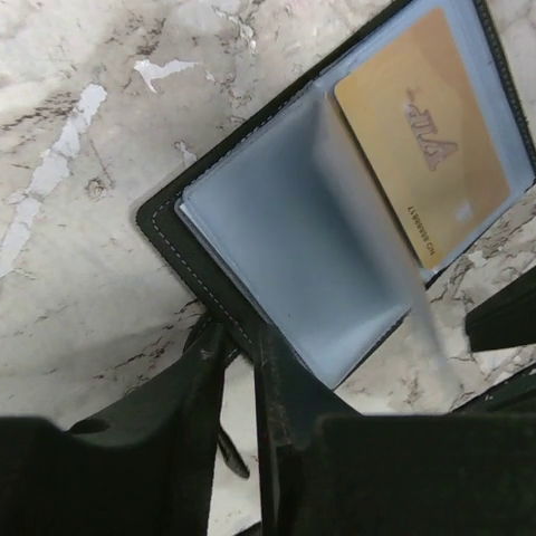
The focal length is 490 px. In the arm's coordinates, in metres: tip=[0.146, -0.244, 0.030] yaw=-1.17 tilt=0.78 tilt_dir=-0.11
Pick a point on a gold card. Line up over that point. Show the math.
Gold card: at (427, 135)
Going straight down, the gripper lands at: (217, 317)
Gap right in the picture ≈ 0.084 m
Gap up in the picture ≈ 0.062 m
Picture right, in the arm's axes = (cos(yaw), sin(yaw)) = (cos(-1.17), sin(-1.17)) = (0.390, -0.921)
Picture up, in the arm's axes = (-sin(yaw), cos(yaw)) = (0.921, 0.390)
Move = gap right × picture right + gap up × picture up = 0.084 × (0.390, -0.921) + 0.062 × (0.921, 0.390) = (0.090, -0.053) m
New position = tip + move = (0.146, -0.244) + (0.090, -0.053) = (0.236, -0.297) m
Length of the move = √(0.090² + (-0.053)²) = 0.104 m
Lined up before moving (within 0.02 m)? 0.104 ≥ 0.02, so no
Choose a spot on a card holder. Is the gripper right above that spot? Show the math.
Card holder: at (288, 257)
Going straight down, the gripper lands at: (217, 317)
Gap right in the picture ≈ 0.027 m
Gap up in the picture ≈ 0.019 m
Picture right, in the arm's axes = (cos(yaw), sin(yaw)) = (cos(-1.17), sin(-1.17)) = (0.390, -0.921)
Picture up, in the arm's axes = (-sin(yaw), cos(yaw)) = (0.921, 0.390)
Move = gap right × picture right + gap up × picture up = 0.027 × (0.390, -0.921) + 0.019 × (0.921, 0.390) = (0.028, -0.017) m
New position = tip + move = (0.146, -0.244) + (0.028, -0.017) = (0.174, -0.261) m
Length of the move = √(0.028² + (-0.017)²) = 0.033 m
Lined up (within 0.02 m)? 0.033 ≥ 0.02, so no
